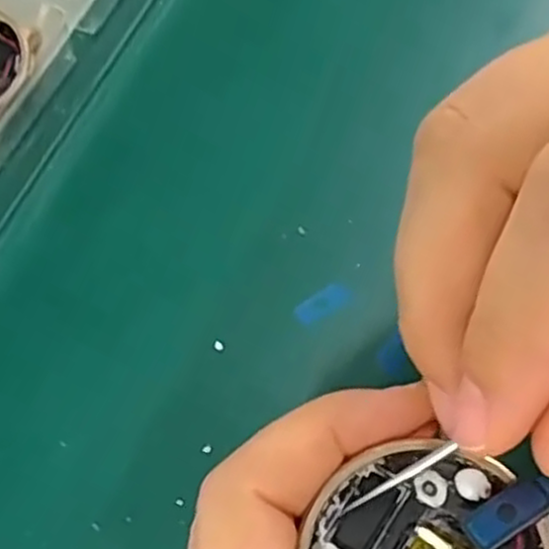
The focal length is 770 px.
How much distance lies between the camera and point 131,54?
0.245 meters

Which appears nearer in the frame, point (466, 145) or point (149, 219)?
point (466, 145)

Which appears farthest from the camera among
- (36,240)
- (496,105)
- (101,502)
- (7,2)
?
(7,2)

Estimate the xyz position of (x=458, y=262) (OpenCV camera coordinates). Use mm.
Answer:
(29, -2, 120)

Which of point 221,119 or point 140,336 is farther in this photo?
point 221,119

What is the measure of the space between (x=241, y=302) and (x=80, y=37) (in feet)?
0.322

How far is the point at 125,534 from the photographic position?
0.191 metres

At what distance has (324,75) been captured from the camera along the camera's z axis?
243 millimetres

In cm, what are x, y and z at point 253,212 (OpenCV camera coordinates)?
(-0.6, -1.7, 22.4)

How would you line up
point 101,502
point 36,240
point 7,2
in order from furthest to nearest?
point 7,2 → point 36,240 → point 101,502

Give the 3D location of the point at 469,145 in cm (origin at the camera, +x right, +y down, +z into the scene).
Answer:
(2.9, -1.9, 11.8)

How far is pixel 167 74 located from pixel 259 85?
0.091 feet

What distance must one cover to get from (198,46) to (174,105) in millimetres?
21

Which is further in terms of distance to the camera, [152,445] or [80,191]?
[80,191]

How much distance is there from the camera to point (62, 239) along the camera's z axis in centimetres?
22.2

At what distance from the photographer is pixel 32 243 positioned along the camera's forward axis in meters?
0.223

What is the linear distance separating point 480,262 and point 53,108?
0.162 metres

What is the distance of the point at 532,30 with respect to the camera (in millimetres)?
250

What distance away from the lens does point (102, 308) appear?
0.212m

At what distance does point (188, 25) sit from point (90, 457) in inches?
5.31

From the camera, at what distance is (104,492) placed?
19.5 centimetres

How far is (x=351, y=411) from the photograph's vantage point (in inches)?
5.19

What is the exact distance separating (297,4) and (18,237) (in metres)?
0.112
